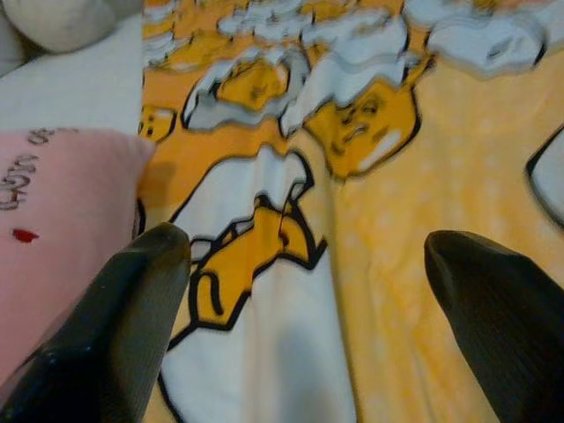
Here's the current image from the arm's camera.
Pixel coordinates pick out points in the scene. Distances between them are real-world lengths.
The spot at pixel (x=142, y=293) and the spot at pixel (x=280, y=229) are seventeen centimetres apart.
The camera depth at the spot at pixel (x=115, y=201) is twenty-three centimetres.
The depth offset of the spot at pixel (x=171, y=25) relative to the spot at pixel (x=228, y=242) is fifty centimetres.
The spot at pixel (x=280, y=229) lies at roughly twenty-three centimetres from the camera.
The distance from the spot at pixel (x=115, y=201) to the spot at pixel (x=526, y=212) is twenty-five centimetres.
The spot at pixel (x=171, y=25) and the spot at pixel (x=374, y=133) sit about sixty-four centimetres from each other.
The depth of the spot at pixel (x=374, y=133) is thirty centimetres.
